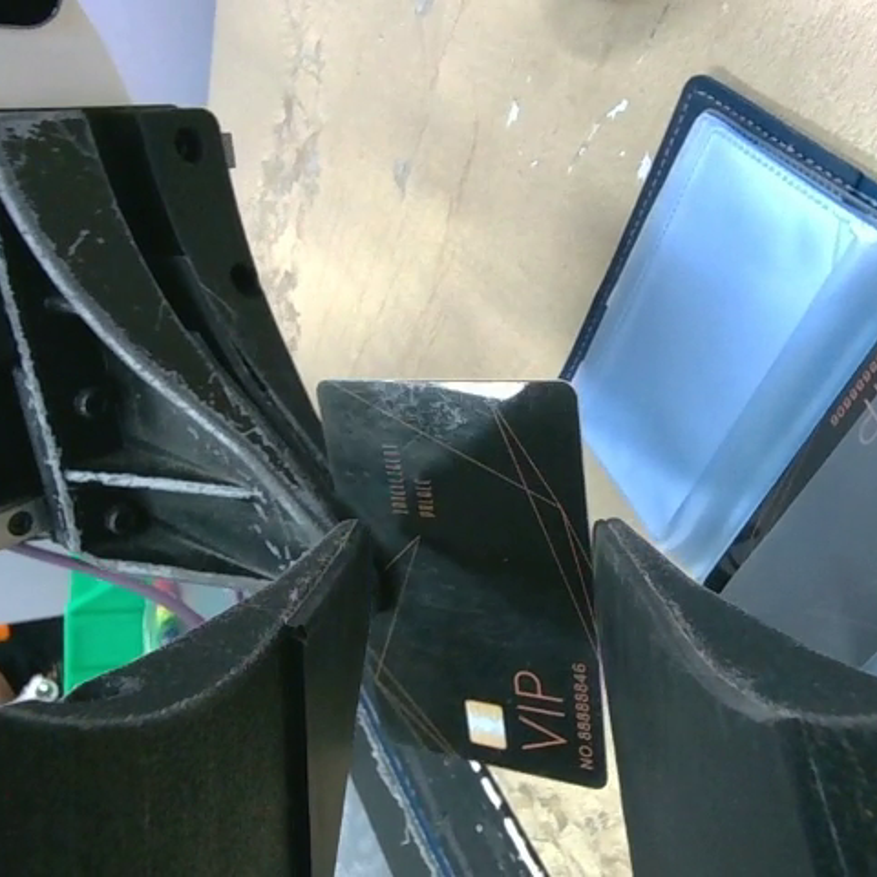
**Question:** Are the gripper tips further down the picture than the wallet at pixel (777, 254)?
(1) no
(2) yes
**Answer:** 2

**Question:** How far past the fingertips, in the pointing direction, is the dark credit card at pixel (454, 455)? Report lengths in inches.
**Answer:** 0.3 inches.

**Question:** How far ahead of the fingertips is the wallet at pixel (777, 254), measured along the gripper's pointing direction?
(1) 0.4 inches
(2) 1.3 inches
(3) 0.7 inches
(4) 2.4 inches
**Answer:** 4

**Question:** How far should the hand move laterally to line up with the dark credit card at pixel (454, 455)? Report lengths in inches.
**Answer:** 0.2 inches left.

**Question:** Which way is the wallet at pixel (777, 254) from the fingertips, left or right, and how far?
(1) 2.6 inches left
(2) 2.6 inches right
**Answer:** 2

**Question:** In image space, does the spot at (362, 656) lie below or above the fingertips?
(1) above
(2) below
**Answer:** 2

